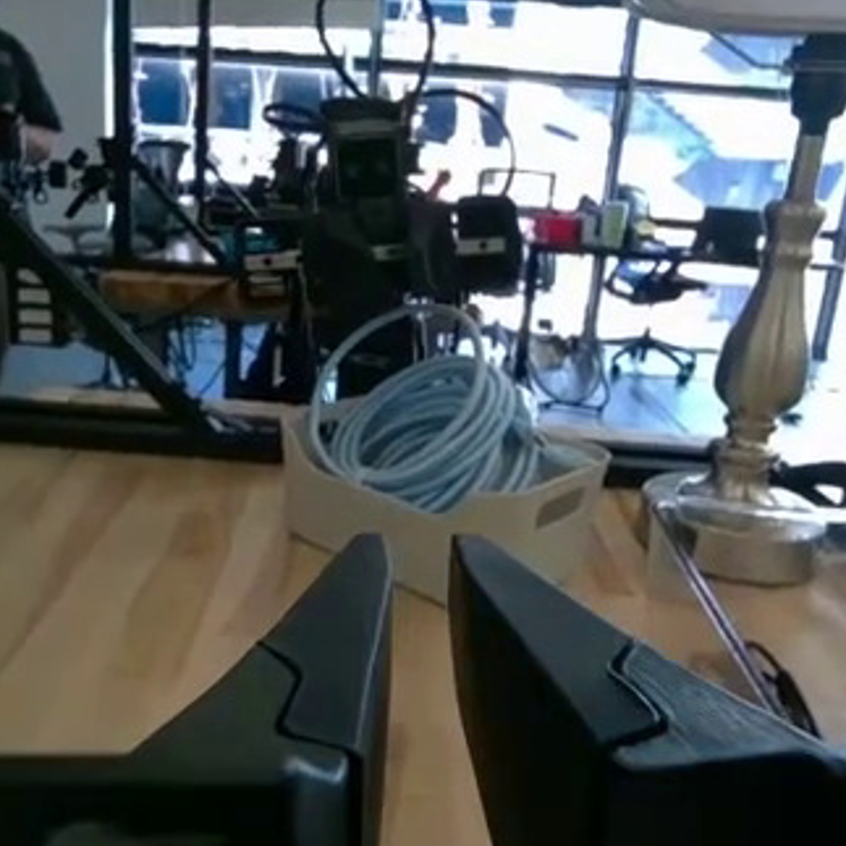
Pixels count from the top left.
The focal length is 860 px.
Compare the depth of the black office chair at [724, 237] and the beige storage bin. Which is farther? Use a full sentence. Between the black office chair at [724, 237] and the beige storage bin, the one lying at greater depth is the black office chair.
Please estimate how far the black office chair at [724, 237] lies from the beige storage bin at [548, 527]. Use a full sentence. In the real scene, the black office chair at [724, 237] and the beige storage bin at [548, 527] are separated by 365.7 cm, point to point.
